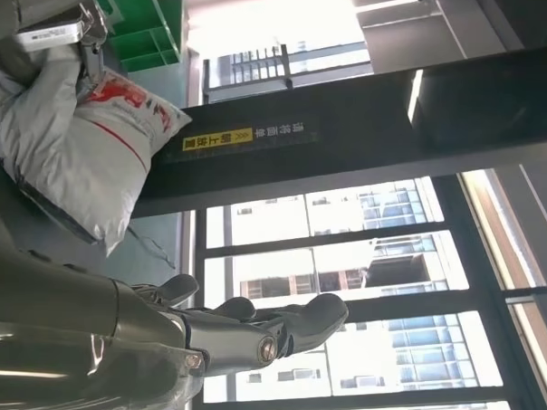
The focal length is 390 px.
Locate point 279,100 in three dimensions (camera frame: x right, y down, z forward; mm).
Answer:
(6, -132, 492)

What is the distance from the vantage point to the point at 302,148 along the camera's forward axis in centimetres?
44.9

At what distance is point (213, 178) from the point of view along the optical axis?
0.45 metres

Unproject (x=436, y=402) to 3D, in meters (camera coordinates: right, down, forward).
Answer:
(0.993, 1.208, 2.444)

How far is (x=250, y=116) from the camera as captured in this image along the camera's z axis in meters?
0.49

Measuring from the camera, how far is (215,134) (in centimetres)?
48.2

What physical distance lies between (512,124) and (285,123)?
0.781 feet

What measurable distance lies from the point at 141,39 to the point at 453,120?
0.51 m

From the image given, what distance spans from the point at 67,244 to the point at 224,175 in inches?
7.33

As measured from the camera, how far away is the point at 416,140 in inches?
16.98

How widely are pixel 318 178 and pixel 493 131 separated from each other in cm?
18.5

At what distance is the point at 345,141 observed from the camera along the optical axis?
445 mm

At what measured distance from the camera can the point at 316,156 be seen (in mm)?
441

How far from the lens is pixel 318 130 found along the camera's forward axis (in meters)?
0.46

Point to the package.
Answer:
[78, 138]

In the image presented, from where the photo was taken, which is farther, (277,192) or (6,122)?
(277,192)
